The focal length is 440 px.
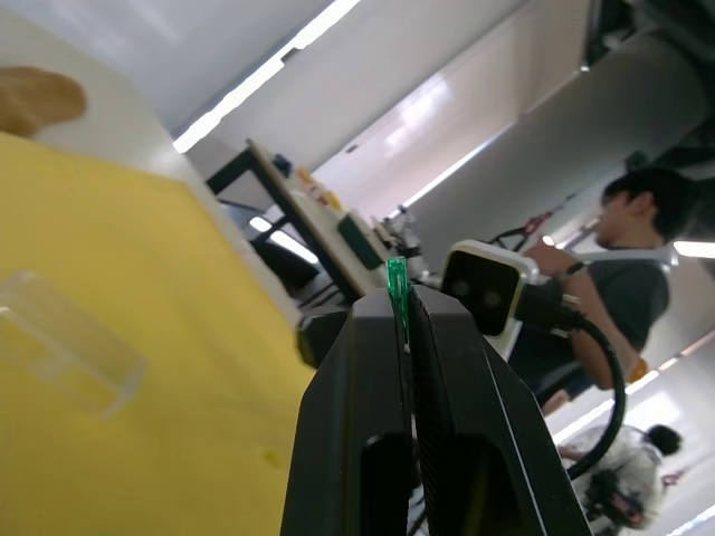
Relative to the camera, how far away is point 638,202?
3.673ft

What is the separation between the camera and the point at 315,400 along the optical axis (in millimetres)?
67

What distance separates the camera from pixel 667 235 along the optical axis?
1.097 meters

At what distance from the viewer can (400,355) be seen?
2.75 inches

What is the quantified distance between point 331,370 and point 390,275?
3.1cm

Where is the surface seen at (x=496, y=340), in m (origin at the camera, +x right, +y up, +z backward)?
(0.080, -0.041, -0.240)

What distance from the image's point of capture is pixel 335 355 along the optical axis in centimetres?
7.5

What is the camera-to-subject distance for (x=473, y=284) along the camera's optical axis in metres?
0.248

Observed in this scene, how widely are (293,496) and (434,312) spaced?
0.127 feet

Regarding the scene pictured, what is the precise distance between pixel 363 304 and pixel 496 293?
17.2cm

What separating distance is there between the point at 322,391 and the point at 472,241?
20.5 cm

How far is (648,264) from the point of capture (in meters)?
1.001

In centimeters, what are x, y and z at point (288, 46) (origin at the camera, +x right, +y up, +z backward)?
(-18.7, 65.5, -131.1)

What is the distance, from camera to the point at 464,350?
0.070 metres

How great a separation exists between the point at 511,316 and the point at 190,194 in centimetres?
52.2

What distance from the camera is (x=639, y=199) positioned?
1.120 meters

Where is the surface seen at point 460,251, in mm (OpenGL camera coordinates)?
(63, 7, -250)
